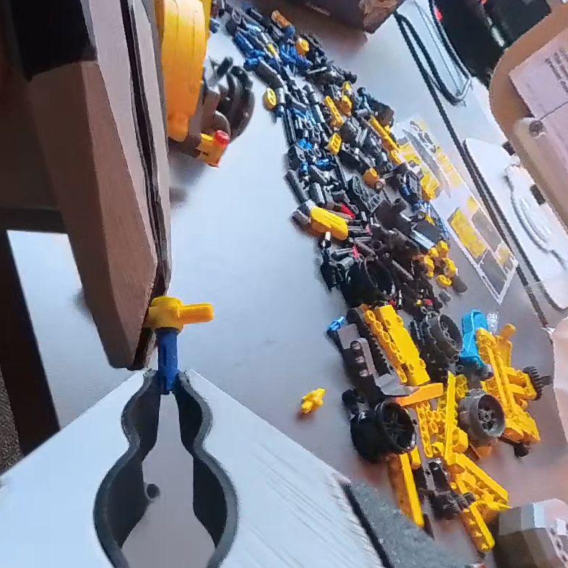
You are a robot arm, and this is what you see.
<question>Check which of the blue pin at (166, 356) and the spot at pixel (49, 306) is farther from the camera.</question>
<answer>the spot at pixel (49, 306)</answer>
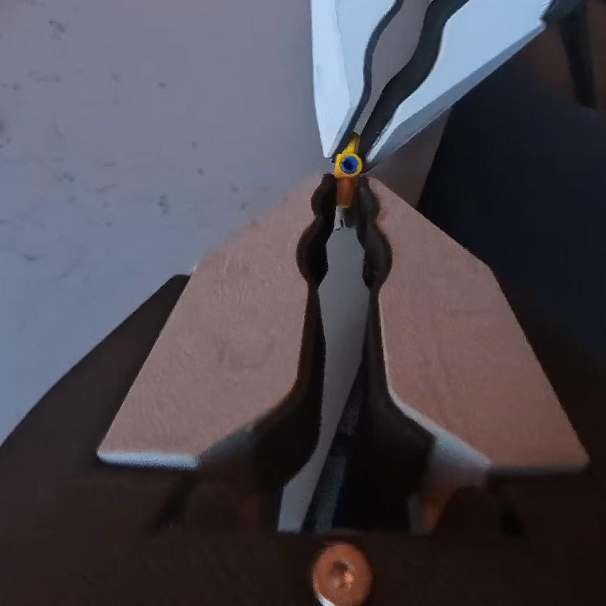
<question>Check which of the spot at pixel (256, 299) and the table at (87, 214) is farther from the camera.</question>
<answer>the table at (87, 214)</answer>
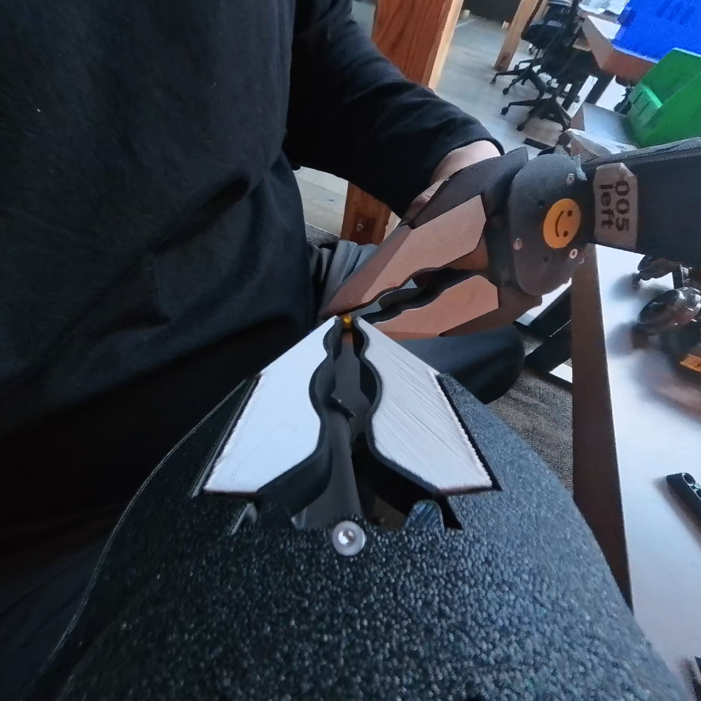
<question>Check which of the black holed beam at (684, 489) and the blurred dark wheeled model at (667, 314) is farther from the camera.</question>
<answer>the blurred dark wheeled model</answer>
